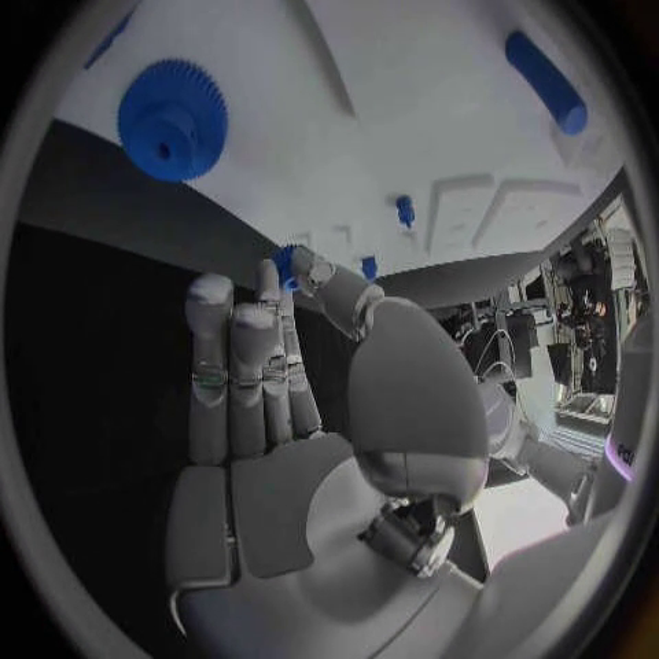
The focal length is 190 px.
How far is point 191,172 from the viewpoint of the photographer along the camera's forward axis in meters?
0.069

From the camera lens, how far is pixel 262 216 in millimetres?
145

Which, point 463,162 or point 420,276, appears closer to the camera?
point 463,162

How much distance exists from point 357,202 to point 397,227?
5.8 centimetres

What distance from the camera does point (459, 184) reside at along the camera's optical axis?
10.5 centimetres

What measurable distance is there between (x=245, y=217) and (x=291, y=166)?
63 mm

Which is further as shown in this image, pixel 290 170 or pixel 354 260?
pixel 354 260

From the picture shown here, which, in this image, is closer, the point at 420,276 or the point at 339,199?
the point at 339,199

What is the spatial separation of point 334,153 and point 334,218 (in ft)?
0.211

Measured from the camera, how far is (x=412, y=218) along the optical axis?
0.133 m

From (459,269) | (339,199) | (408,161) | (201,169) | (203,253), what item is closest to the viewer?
(201,169)

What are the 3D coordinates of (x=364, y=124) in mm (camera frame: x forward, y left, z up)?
(77, -22, 90)

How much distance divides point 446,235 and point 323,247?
0.143 m

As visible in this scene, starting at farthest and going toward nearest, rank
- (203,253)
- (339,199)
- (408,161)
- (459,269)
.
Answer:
(459,269)
(203,253)
(339,199)
(408,161)

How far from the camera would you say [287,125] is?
0.076 meters

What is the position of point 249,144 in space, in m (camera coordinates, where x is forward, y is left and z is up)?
(0.082, 0.044, 0.086)

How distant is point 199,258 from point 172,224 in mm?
70

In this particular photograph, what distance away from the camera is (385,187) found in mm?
123

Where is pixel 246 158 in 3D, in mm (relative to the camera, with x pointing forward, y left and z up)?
(91, 49, 85)

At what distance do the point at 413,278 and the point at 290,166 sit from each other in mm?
306

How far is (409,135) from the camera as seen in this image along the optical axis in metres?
0.079

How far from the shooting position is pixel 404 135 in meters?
0.080

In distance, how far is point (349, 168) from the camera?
10.7 cm
